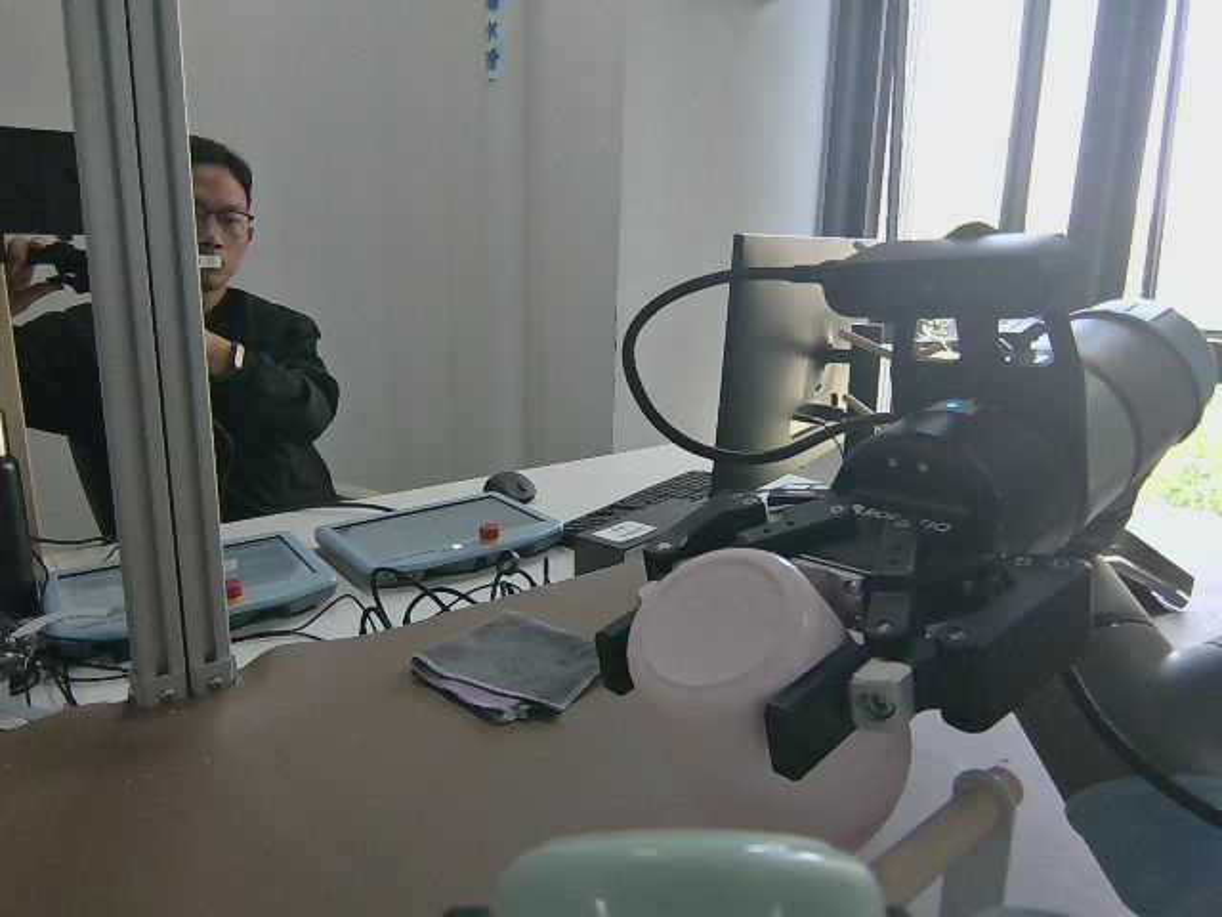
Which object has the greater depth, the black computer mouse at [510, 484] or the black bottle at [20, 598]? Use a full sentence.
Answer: Ranking the black computer mouse at [510, 484] and the black bottle at [20, 598] by depth, the farther comes out as the black computer mouse.
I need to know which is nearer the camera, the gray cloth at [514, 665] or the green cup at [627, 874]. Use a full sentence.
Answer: Of the gray cloth at [514, 665] and the green cup at [627, 874], the one in front from the camera's view is the green cup.
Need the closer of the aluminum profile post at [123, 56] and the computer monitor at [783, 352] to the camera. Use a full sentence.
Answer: Checking the aluminum profile post at [123, 56] against the computer monitor at [783, 352], the one with less depth is the aluminum profile post.
